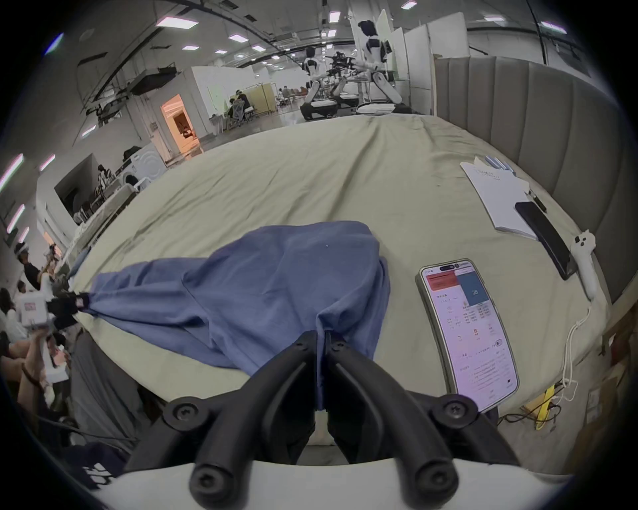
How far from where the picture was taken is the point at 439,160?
0.34 m

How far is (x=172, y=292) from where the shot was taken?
20.1cm

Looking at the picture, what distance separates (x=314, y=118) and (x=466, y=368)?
414.3cm

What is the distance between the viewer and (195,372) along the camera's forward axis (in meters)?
0.15

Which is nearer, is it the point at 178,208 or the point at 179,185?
the point at 178,208

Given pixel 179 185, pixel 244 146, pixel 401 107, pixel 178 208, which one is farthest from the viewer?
pixel 401 107

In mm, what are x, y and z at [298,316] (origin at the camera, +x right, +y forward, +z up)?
(-16, 146, -49)

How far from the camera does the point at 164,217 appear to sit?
40.5cm

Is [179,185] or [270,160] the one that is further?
[179,185]

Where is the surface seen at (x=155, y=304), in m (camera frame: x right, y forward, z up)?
(-0.225, 0.190, -0.067)

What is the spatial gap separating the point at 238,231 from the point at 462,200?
37.0 centimetres

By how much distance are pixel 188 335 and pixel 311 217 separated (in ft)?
0.72

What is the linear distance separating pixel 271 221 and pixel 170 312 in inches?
7.61

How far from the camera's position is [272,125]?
405.8cm

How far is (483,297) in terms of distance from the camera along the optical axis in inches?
5.42

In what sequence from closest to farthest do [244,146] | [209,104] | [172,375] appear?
[172,375] < [244,146] < [209,104]

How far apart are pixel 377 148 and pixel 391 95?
7.560 feet

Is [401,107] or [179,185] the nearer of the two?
[179,185]

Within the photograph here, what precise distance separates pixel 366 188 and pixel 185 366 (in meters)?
0.36

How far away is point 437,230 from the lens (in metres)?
0.21

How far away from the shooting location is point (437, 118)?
2.202 feet

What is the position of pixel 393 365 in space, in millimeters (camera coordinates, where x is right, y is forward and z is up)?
(62, 133, -92)

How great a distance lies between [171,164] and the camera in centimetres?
469.6
